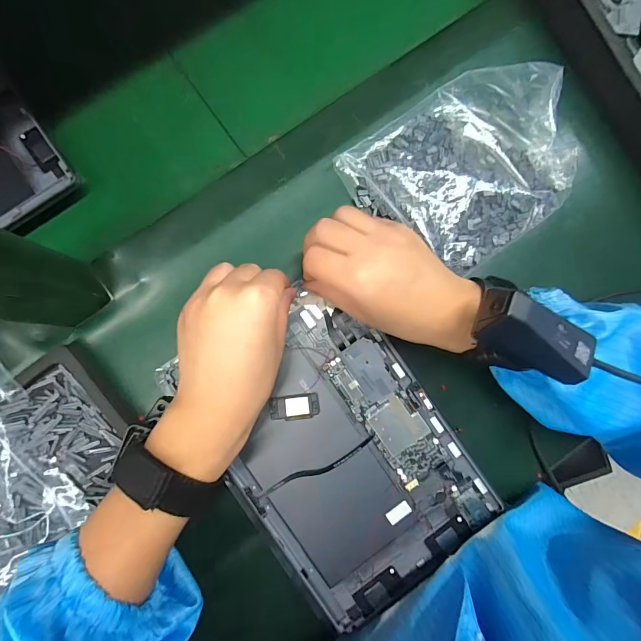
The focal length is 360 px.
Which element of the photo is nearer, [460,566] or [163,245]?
[460,566]

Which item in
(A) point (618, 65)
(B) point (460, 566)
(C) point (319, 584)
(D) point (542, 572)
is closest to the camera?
(D) point (542, 572)

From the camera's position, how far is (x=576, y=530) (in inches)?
11.64

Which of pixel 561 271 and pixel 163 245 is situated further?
pixel 561 271

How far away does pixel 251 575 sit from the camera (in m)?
0.319

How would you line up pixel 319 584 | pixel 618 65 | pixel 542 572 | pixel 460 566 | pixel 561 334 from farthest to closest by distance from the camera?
pixel 618 65 → pixel 319 584 → pixel 460 566 → pixel 542 572 → pixel 561 334

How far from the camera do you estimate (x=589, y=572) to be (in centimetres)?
22.5

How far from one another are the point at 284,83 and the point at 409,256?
0.240 metres

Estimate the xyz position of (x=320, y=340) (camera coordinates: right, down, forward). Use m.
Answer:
(0.000, 0.017, 0.302)

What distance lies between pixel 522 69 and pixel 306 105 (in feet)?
0.650

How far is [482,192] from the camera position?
0.326m

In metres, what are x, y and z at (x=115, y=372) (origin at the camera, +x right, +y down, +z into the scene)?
(-0.179, 0.046, 0.318)

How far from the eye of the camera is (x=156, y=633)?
0.617 ft

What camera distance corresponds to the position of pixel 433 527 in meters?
0.297

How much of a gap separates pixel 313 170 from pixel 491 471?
323 millimetres

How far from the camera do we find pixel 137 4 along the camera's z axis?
1.247 feet

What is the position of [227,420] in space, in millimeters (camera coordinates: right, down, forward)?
(-55, 59, 215)

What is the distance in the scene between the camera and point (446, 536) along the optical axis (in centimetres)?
29.7

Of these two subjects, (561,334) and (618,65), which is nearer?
(561,334)

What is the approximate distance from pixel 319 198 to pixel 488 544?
1.008 feet

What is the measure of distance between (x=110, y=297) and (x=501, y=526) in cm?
36.2

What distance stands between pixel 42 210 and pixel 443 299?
1.073 ft

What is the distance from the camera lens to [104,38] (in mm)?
375
